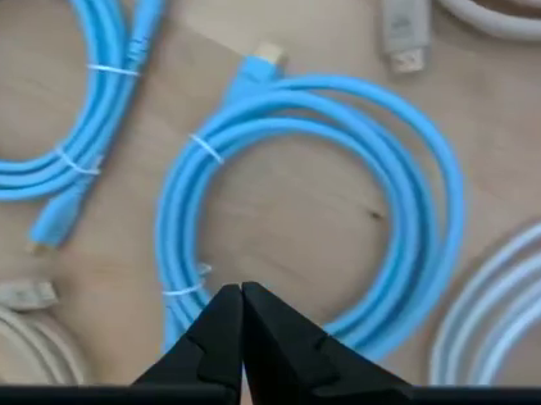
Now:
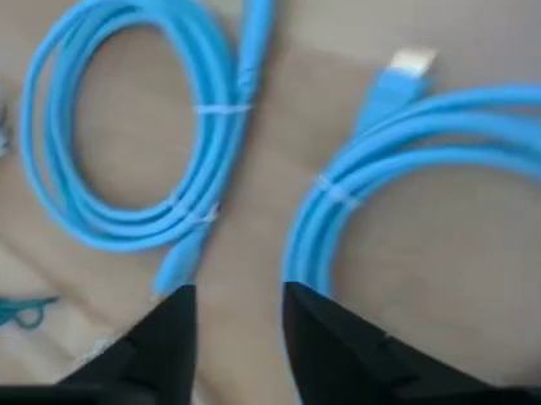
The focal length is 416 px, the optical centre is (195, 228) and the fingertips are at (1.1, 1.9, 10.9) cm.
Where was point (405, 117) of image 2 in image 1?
[264, 91]
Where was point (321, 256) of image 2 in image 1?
[190, 203]
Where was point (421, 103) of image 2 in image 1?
[276, 82]
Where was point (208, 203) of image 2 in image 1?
[92, 156]
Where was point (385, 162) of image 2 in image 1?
[247, 125]
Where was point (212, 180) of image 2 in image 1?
[98, 134]
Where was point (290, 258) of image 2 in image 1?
[163, 204]
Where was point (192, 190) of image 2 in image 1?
[79, 143]
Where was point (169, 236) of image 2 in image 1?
[52, 186]
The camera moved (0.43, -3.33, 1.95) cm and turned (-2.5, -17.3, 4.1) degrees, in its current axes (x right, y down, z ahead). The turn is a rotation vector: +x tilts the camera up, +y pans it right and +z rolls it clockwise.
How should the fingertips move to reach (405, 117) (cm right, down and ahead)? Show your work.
Match in image 1: (264, 91)
Lens distortion: small
Corrected for the turn = (264, 91) rotated by (2.5, 17.3, -4.1) degrees = (394, 45)
Shift in y = 45 - 117 = -72 px
Pixels from centre = 45 - 228 = -183 px
Depth = (focal length · move down - pixels from centre · move ahead) / shift = (416 · (-3.33) - (-183) · 1.95) / (-72) = (-1385.28 - (-356.85)) / (-72) = -1028.43 / (-72) = 14.3 cm
Right of the camera = (x - centre x) · depth / focal length = (405 - 195) · 14.3 / 416 = 7.2 cm
Down from the camera = (y - centre y) · depth / focal length = (117 - 228) · 14.3 / 416 = -3.8 cm
Offset = (right, down, depth) - fingertips = (7.2, -3.8, 14.3) - (1.1, 1.9, 10.9) = (6.1, -5.7, 3.4) cm
If I closed now, would that point be between the fingertips? no
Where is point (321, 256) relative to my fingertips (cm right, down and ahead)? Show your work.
Match in image 1: (190, 203)
Lens distortion: small
Corrected for the turn = (190, 203) rotated by (2.5, 17.3, -4.1) degrees = (317, 179)
Shift in y = 179 - 256 = -77 px
Pixels from centre = 179 - 228 = -49 px
Depth = (focal length · move down - pixels from centre · move ahead) / shift = (416 · (-3.33) - (-49) · 1.95) / (-77) = (-1385.28 - (-95.55)) / (-77) = -1289.73 / (-77) = 16.7 cm
Right of the camera = (x - centre x) · depth / focal length = (321 - 195) · 16.7 / 416 = 5.1 cm
Down from the camera = (y - centre y) · depth / focal length = (256 - 228) · 16.7 / 416 = 1.1 cm
Offset = (right, down, depth) - fingertips = (5.1, 1.1, 16.7) - (1.1, 1.9, 10.9) = (4.0, -0.8, 5.8) cm
If I closed now, would that point be between the fingertips? no
